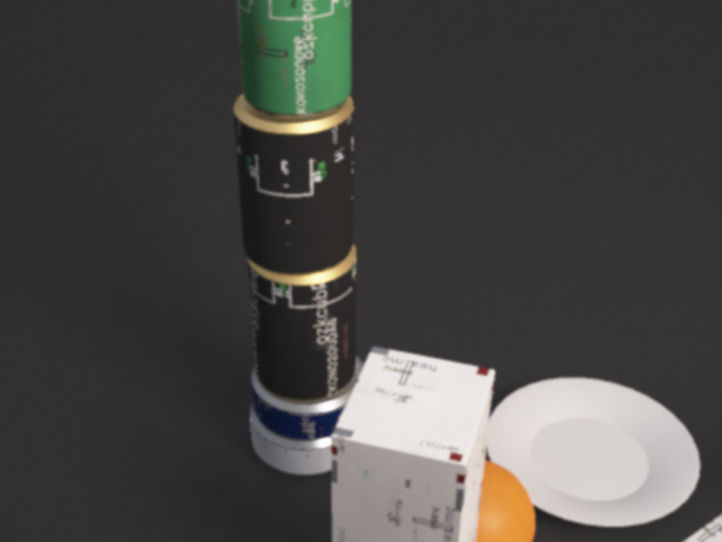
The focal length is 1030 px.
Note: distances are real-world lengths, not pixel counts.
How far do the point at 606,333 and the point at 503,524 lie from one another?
31.2 centimetres

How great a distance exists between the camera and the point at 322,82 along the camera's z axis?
602 mm

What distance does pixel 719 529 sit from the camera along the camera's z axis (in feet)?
2.408

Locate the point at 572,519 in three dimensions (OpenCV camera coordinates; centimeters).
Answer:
(14.7, 17.3, 71.9)

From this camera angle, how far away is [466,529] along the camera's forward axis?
0.561m

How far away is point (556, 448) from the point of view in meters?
0.793

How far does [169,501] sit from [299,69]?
0.341 m

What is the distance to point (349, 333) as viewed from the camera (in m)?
0.720

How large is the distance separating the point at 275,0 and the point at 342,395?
11.63 inches

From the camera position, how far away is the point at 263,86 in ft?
1.983

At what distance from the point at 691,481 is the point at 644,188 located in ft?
1.480

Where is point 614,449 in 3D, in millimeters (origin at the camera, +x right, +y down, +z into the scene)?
(193, 137, 793)

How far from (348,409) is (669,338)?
1.559 feet

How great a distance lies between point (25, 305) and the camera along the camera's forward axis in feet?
3.097

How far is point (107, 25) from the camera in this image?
150.6 centimetres

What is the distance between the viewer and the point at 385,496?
1.724 feet

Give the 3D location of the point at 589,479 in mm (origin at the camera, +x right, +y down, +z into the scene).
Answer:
(169, 155, 767)
